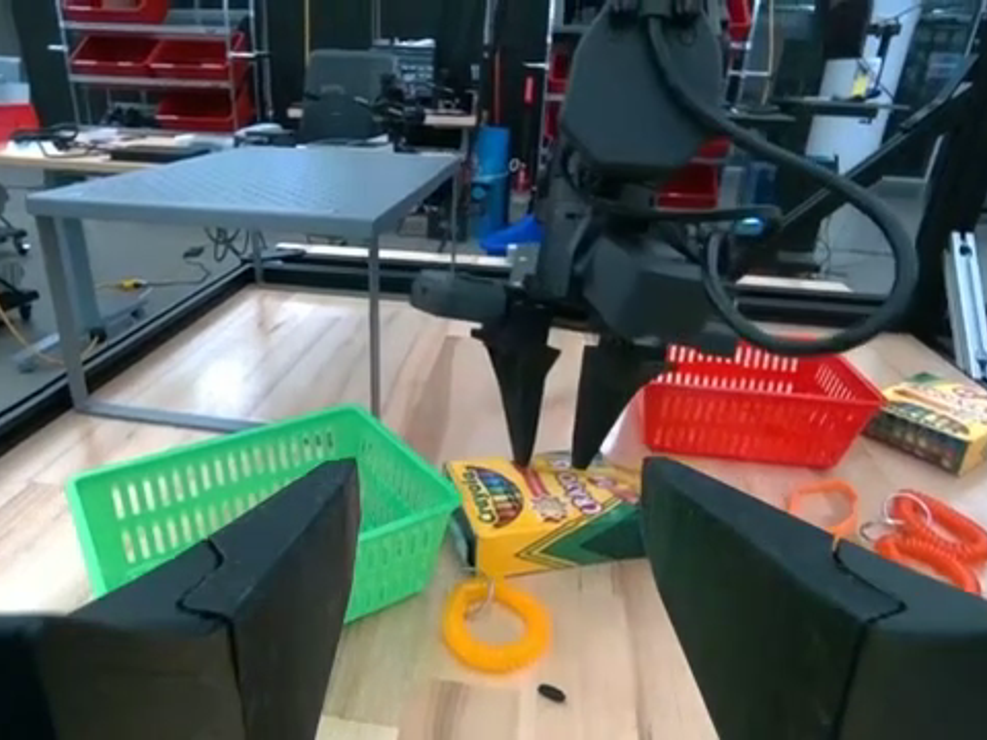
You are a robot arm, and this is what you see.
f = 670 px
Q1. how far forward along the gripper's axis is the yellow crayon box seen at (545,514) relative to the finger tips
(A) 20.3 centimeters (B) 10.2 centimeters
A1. A

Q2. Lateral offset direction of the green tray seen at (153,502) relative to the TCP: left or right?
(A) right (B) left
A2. B

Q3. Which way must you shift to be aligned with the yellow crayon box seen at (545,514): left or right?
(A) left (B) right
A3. B

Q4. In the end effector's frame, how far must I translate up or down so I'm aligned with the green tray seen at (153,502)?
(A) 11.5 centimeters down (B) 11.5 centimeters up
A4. A

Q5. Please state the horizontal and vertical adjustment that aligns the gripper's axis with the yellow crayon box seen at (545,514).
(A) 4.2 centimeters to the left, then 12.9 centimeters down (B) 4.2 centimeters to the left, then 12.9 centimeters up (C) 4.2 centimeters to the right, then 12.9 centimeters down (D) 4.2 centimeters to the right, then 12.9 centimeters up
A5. C

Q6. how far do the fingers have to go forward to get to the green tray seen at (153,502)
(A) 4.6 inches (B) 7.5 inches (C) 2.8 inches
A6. B

